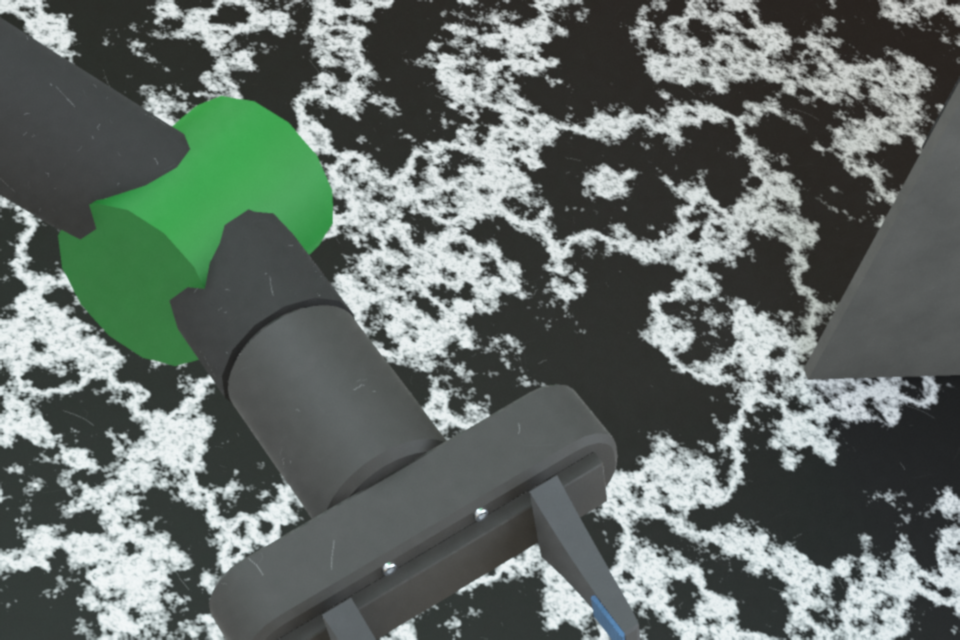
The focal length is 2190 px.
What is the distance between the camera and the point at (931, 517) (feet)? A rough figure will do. 7 feet
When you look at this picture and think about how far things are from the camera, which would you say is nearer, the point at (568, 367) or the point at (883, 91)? the point at (568, 367)
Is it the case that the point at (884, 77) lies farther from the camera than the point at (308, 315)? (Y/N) Y
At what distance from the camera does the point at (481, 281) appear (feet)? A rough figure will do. 7 feet
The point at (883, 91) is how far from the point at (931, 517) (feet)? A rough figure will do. 2 feet
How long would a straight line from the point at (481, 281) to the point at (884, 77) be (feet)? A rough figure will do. 2 feet
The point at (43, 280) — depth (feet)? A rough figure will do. 7 feet
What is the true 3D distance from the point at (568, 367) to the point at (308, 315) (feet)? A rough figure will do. 5 feet
